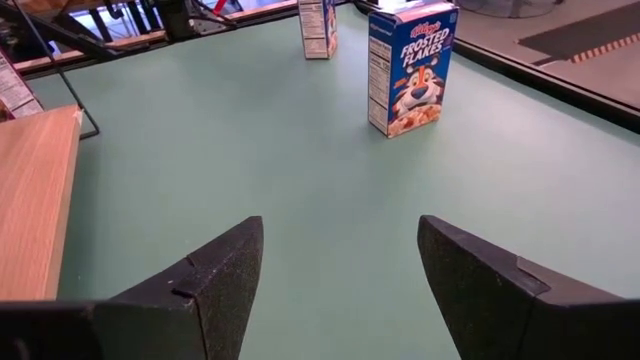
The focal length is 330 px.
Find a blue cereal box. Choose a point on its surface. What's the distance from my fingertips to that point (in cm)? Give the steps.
Where the fingertips would meet: at (350, 235), depth ≈ 10.9 cm
Blue cereal box: at (412, 29), depth ≈ 29.9 cm
Forward = object depth − fingertip depth = 29.9 − 10.9 = 19.0 cm
Right of the fingertips ≈ 7.5 cm
Down from the fingertips ≈ -15.4 cm
Distance = √(forward² + right² + down²) = √(19.0² + 7.5² + (-15.4)²) = 25.6 cm
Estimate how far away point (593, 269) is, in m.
0.23
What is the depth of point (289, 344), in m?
0.22
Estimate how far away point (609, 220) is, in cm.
26.1
